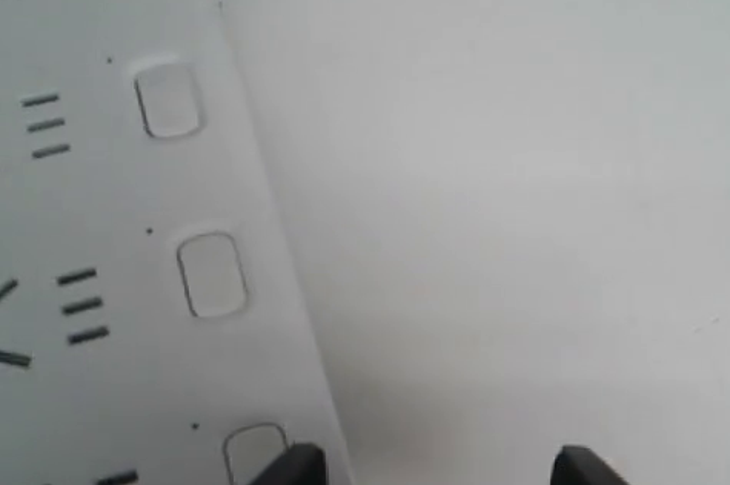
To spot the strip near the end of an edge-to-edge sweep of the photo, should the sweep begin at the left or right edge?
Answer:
Right.
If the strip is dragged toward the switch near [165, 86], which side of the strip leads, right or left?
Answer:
Right.
